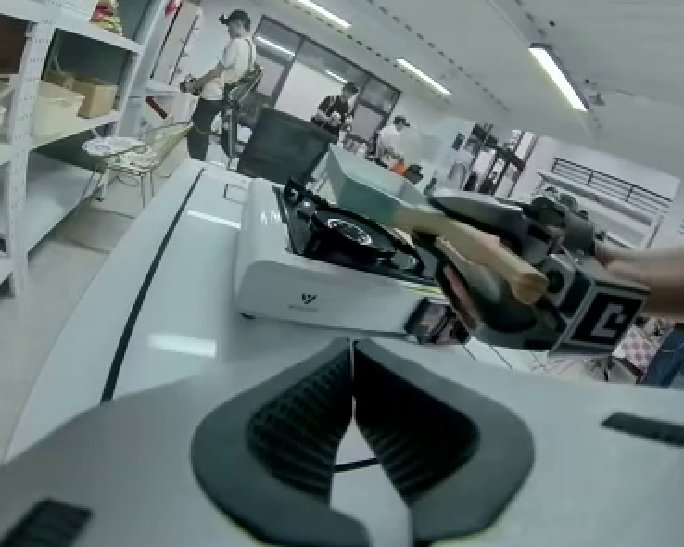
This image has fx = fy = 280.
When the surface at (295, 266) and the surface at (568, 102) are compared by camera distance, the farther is the surface at (568, 102).
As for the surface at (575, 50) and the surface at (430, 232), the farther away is the surface at (575, 50).
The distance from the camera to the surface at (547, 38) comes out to 169.6 centimeters.
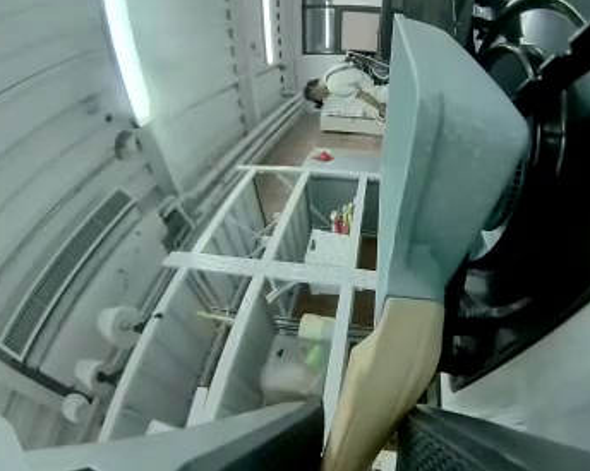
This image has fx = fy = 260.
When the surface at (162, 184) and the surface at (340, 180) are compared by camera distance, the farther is the surface at (162, 184).
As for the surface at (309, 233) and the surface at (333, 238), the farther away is the surface at (309, 233).
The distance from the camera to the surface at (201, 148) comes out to 288.8 centimeters.
